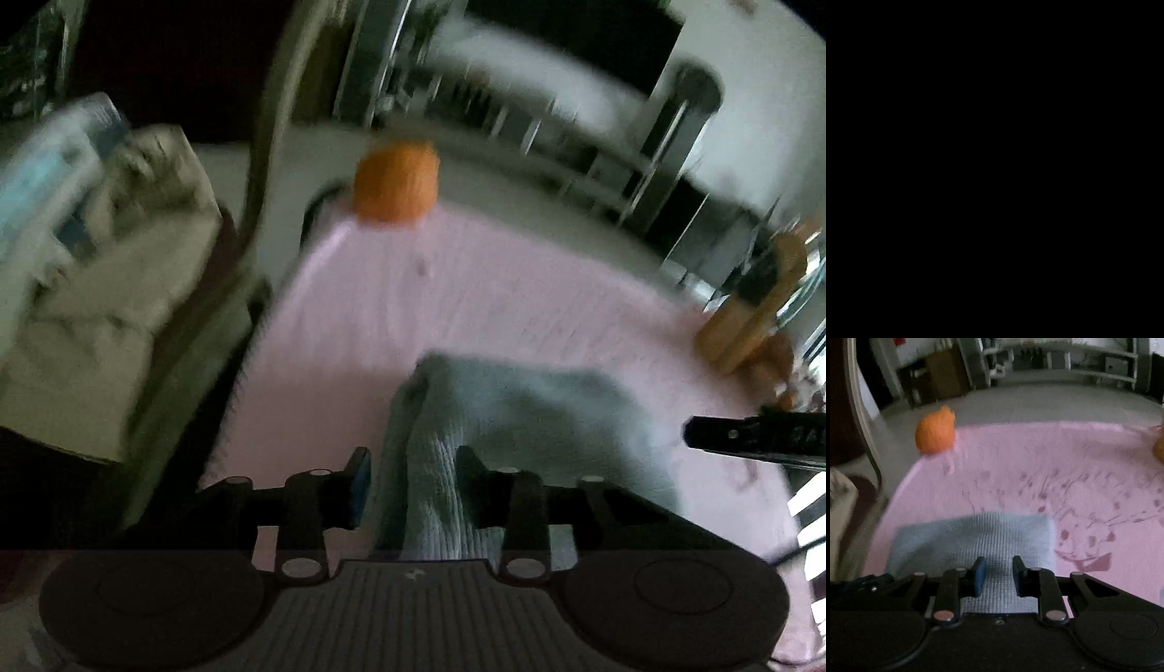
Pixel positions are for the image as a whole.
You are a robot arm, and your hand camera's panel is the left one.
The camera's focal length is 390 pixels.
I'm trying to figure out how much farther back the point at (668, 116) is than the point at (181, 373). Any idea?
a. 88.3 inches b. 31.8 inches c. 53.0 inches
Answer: c
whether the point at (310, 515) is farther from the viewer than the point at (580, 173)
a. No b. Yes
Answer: a
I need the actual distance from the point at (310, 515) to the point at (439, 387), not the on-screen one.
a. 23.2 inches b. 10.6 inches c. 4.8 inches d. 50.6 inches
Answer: c
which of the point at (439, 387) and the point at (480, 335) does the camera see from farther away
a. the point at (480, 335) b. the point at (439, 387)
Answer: a
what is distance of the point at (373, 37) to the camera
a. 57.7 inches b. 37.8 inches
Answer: a
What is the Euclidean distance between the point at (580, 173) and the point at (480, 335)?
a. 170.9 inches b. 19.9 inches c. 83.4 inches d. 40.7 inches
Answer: c
